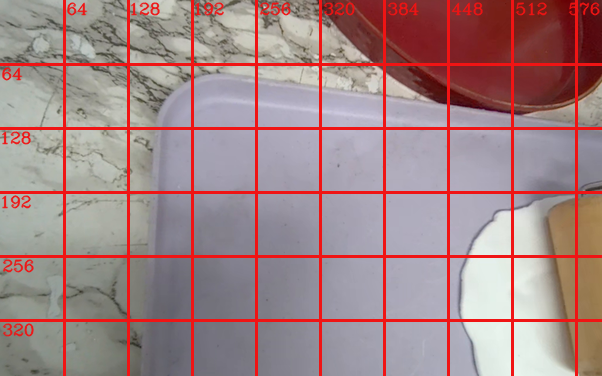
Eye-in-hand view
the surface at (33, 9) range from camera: 0.200 m
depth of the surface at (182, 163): 0.195 m
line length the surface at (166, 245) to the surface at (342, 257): 0.086 m
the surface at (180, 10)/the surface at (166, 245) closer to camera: the surface at (166, 245)
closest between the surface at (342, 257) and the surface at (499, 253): the surface at (342, 257)
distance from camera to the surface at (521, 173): 0.265 m
